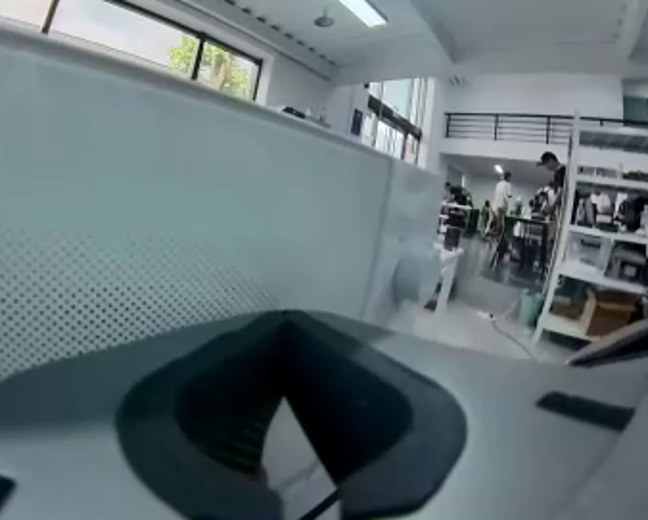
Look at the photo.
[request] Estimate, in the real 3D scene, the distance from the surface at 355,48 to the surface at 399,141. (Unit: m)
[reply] around 1.612 m
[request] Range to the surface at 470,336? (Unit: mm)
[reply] around 2451 mm
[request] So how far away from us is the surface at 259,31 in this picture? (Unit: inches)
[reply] around 104.4 in
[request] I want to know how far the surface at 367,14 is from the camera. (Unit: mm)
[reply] around 1841 mm
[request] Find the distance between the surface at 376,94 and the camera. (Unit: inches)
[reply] around 165.6 in
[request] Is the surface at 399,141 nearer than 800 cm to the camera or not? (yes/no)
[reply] yes
